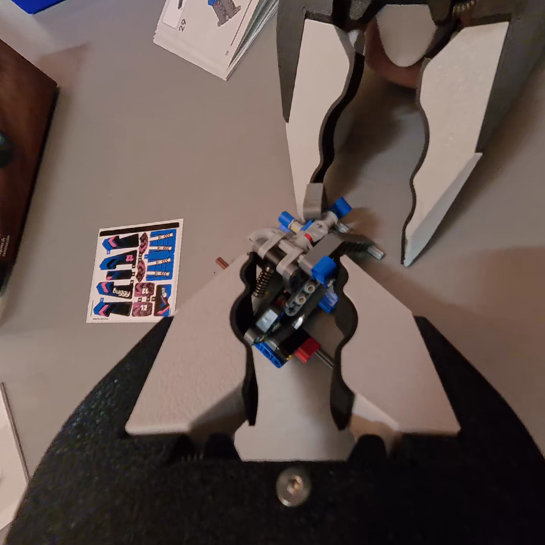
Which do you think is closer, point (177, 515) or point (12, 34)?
point (177, 515)

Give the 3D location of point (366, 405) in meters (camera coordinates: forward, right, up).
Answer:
(0.064, 0.022, -0.031)

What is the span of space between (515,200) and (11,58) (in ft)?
1.37

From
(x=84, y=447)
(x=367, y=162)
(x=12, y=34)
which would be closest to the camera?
(x=84, y=447)

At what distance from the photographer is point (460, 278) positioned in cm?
15.1

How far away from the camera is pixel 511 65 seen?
9.9cm

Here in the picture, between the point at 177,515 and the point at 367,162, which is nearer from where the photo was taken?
the point at 177,515

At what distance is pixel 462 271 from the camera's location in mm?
151

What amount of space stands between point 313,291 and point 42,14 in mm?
476

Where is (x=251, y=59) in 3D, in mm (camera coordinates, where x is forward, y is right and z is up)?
(243, -15, 169)

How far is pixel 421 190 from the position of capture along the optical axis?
13.0 centimetres

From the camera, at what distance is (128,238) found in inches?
9.80

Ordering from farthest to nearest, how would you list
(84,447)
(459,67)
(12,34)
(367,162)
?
(12,34) → (367,162) → (459,67) → (84,447)

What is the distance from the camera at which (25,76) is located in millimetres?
300

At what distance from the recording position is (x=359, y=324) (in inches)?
3.47

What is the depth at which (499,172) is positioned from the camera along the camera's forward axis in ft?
0.51

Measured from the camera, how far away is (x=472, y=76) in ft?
0.35

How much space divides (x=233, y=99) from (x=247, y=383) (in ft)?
0.78

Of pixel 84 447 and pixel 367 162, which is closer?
pixel 84 447

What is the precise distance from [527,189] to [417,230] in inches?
2.80

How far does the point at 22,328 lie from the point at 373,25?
341 millimetres

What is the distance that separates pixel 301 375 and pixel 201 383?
0.363 ft

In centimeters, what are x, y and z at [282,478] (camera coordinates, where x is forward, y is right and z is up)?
(4.9, 0.2, -3.7)
